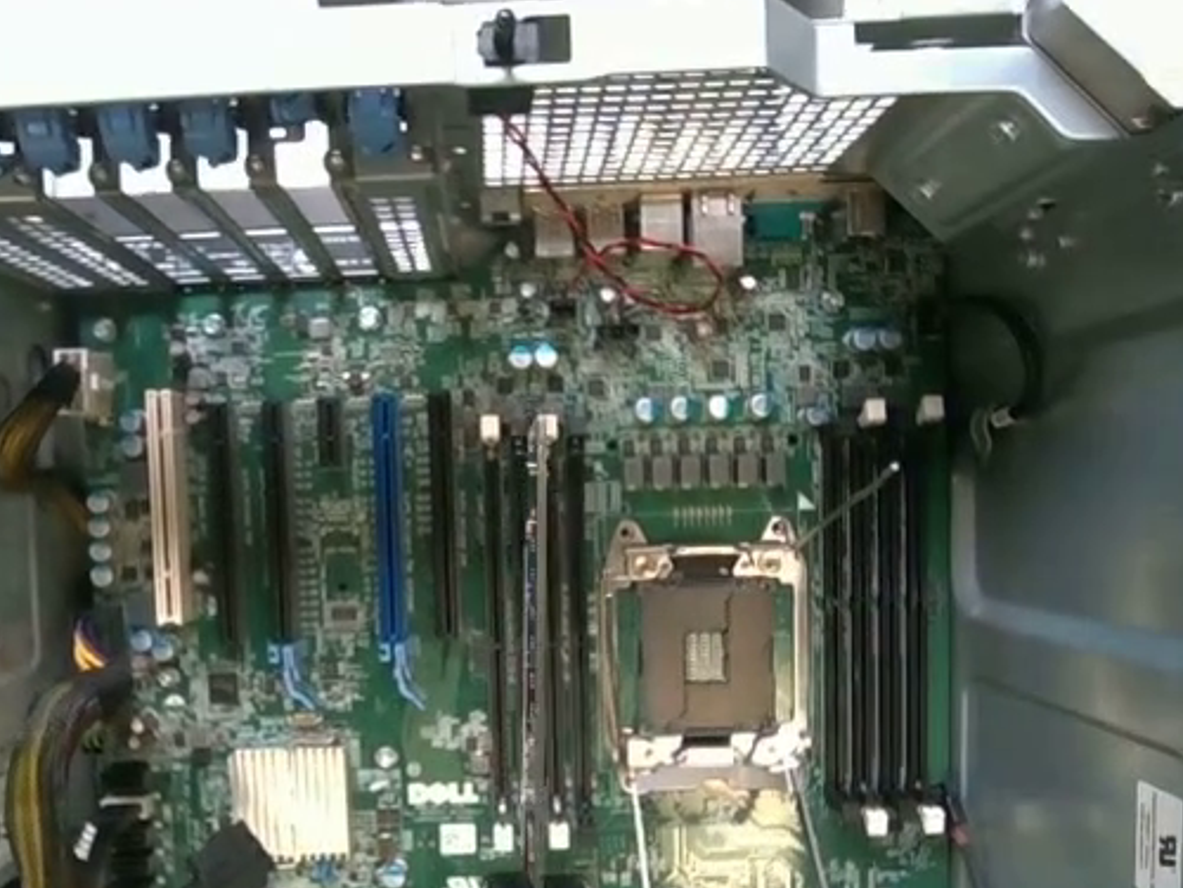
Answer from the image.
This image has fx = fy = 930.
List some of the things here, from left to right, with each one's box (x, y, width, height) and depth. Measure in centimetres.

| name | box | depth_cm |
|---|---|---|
| black cable connector | [24, 362, 56, 45] | 29.2 |
| white expansion slot | [144, 388, 50, 237] | 33.6 |
| black memory slot | [206, 403, 40, 253] | 34.1 |
| black memory slot | [260, 400, 38, 244] | 34.0 |
| black memory slot | [315, 395, 33, 74] | 34.1 |
| blue expansion slot | [371, 393, 53, 315] | 34.1 |
| black memory slot | [426, 391, 33, 246] | 34.1 |
| black memory slot | [483, 445, 28, 358] | 34.7 |
| black memory slot | [539, 443, 34, 362] | 35.2 |
| black memory slot | [561, 433, 35, 393] | 34.8 |
| black memory slot | [821, 431, 31, 372] | 34.1 |
| black memory slot | [845, 436, 28, 364] | 34.3 |
| black memory slot | [852, 433, 47, 365] | 34.7 |
| black memory slot | [873, 431, 36, 372] | 34.3 |
| black memory slot | [901, 433, 29, 363] | 34.2 |

